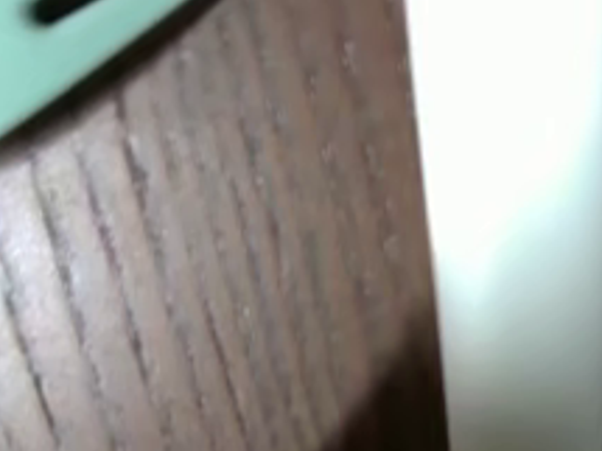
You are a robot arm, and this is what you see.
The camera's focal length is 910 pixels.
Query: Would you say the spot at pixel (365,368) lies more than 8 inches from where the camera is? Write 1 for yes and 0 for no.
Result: 0
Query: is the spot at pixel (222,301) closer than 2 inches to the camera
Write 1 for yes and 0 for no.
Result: 0
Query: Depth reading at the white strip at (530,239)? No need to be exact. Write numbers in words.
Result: three inches
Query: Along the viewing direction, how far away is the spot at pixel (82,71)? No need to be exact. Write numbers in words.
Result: three inches
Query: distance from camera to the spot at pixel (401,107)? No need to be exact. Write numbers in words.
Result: three inches
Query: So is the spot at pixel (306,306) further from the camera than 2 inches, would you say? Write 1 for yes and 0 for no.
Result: 1
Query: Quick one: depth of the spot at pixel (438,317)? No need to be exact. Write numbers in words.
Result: four inches
